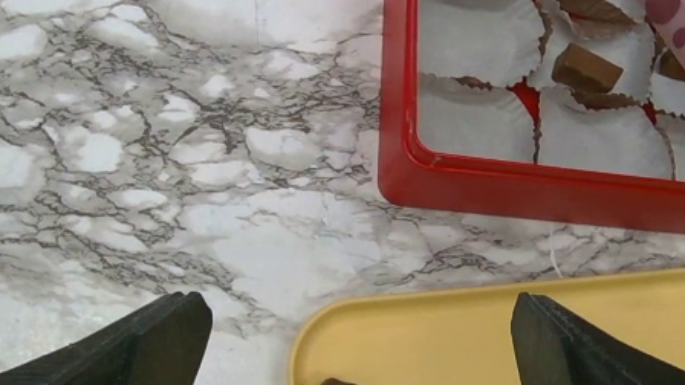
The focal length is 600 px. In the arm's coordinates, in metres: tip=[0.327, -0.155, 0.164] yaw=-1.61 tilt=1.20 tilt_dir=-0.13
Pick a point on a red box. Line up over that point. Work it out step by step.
Red box: pixel (416, 176)
Spot straight below the gripper: (300, 366)
Error right in the image: about 0.048 m
Error up in the image: about 0.084 m
Image right, in the arm's axes = (cos(yaw), sin(yaw)) = (cos(-1.61), sin(-1.61)) = (-0.039, -0.999)
Image up, in the arm's axes = (-sin(yaw), cos(yaw)) = (0.999, -0.039)
Move = error right * image right + error up * image up = 0.048 * (-0.039, -0.999) + 0.084 * (0.999, -0.039) = (0.082, -0.051) m
Target = tip + move = (0.327, -0.155) + (0.082, -0.051) = (0.409, -0.206) m
Distance to move = sqrt(0.082^2 + (-0.051)^2) = 0.097 m
Lined up to begin with (within 0.02 m)? 0.097 >= 0.02, so no
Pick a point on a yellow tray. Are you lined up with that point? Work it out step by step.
Yellow tray: pixel (430, 356)
Spot straight below the gripper: (300, 366)
Error right in the image: about 0.066 m
Error up in the image: about 0.007 m
Image right, in the arm's axes = (cos(yaw), sin(yaw)) = (cos(-1.61), sin(-1.61)) = (-0.039, -0.999)
Image up, in the arm's axes = (-sin(yaw), cos(yaw)) = (0.999, -0.039)
Move = error right * image right + error up * image up = 0.066 * (-0.039, -0.999) + 0.007 * (0.999, -0.039) = (0.004, -0.066) m
Target = tip + move = (0.327, -0.155) + (0.004, -0.066) = (0.331, -0.221) m
Distance to move = sqrt(0.004^2 + (-0.066)^2) = 0.066 m
Lined up (within 0.02 m)? 0.066 >= 0.02, so no
